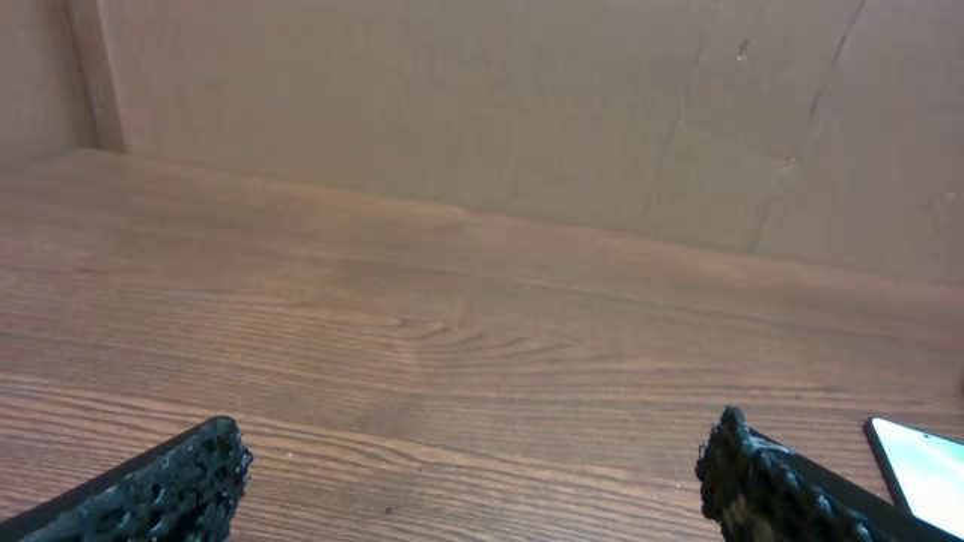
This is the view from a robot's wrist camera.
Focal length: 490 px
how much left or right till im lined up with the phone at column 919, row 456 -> Estimate: 302 millimeters right.
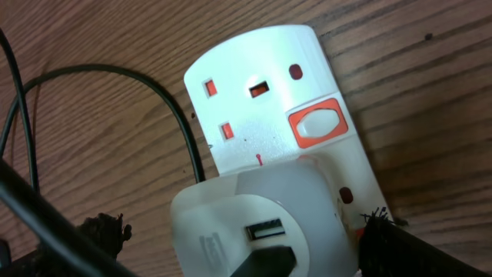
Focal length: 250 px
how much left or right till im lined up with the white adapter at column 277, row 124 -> Estimate: 15 millimeters right.
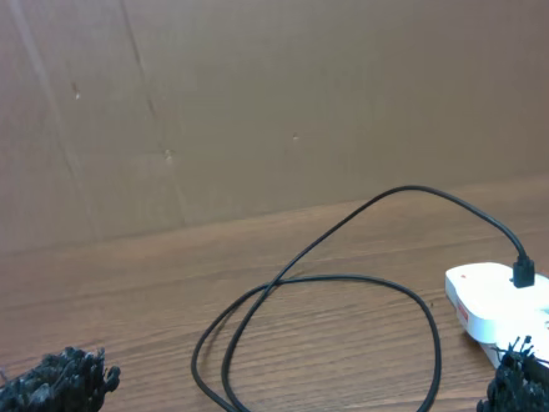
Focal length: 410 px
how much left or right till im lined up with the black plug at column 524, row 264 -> Estimate: 165 millimeters right.
